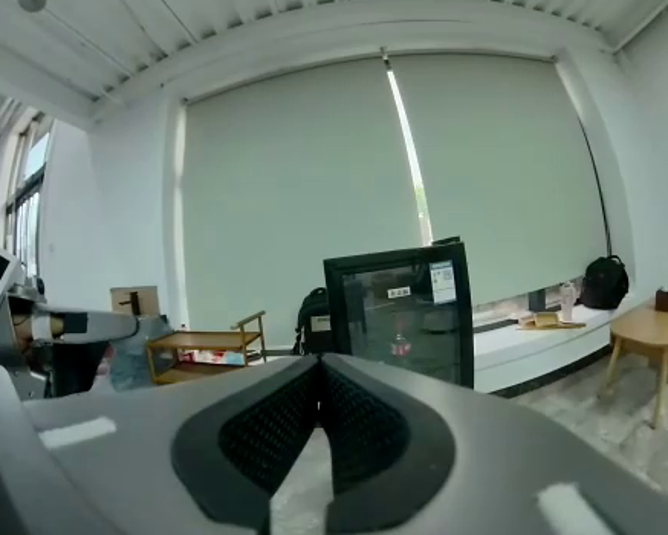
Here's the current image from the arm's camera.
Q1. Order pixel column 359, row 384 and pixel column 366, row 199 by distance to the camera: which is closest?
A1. pixel column 359, row 384

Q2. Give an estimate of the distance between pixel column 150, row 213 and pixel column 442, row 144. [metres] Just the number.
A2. 2.24

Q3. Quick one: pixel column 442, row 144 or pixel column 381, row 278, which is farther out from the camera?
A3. pixel column 442, row 144

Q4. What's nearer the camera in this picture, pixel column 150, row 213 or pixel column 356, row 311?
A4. pixel column 356, row 311

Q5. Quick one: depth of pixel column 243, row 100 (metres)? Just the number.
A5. 1.54

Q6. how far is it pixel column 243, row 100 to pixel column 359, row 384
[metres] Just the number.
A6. 2.17

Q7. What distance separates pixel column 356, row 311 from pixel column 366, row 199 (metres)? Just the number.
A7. 1.05

